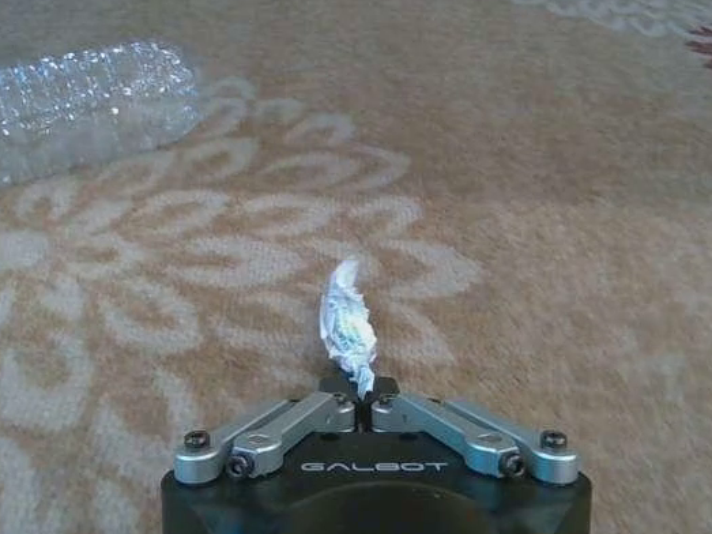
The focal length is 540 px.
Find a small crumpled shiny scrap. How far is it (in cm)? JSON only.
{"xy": [346, 322], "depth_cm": 22.2}
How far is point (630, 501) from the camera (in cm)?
19.2
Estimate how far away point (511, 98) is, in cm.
41.6
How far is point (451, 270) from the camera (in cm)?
27.3
